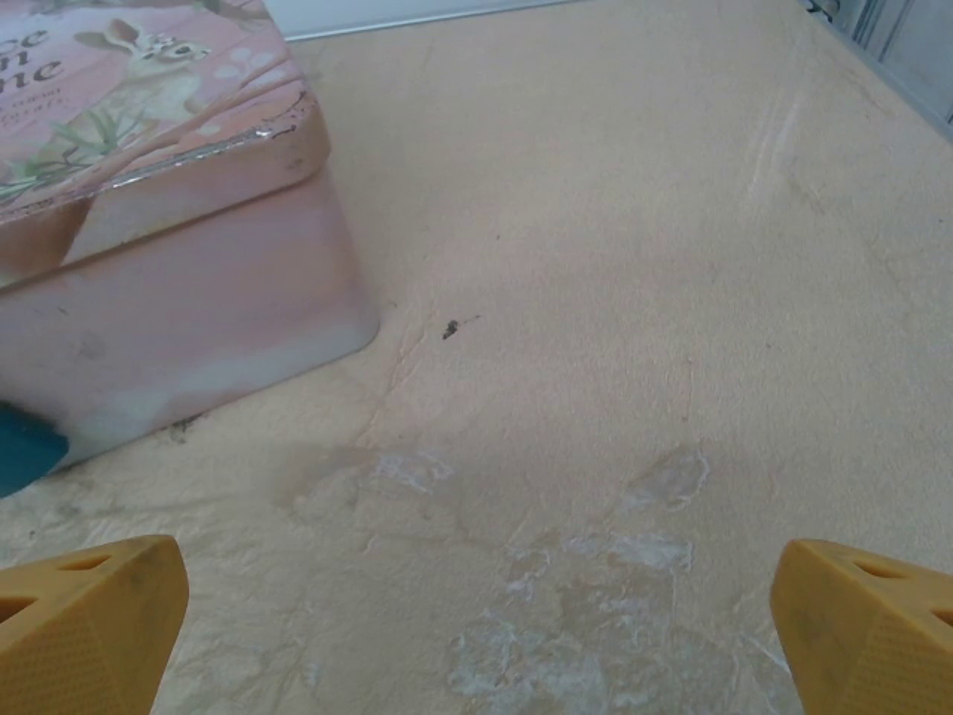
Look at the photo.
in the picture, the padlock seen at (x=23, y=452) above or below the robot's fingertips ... Above.
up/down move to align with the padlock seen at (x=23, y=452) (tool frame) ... Down by 2.5 cm.
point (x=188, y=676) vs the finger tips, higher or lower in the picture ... Lower.
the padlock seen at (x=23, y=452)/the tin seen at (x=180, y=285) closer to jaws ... The tin.
